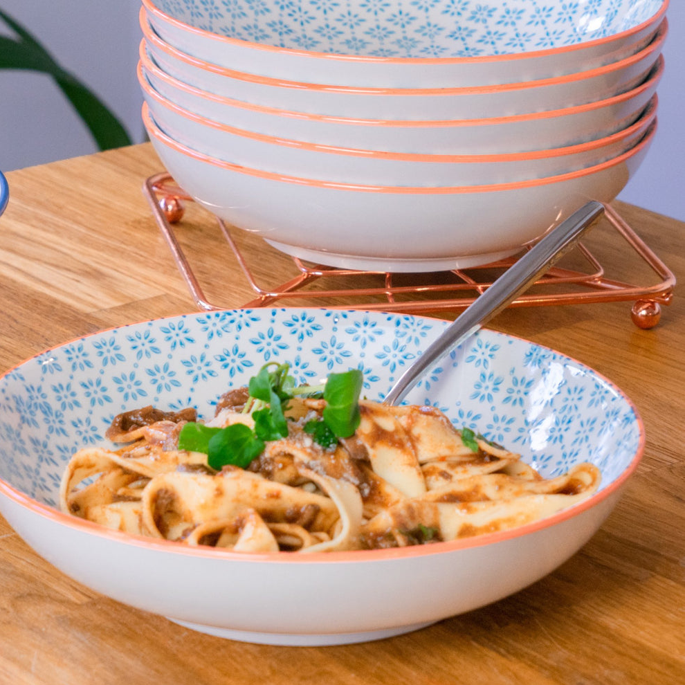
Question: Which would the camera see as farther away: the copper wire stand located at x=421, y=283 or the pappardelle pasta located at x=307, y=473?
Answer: The copper wire stand

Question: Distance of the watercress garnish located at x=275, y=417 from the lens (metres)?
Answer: About 0.472 m

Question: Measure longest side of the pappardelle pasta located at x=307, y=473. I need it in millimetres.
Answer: About 167 mm

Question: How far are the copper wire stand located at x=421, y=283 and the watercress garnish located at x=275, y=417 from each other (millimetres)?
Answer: About 265 mm

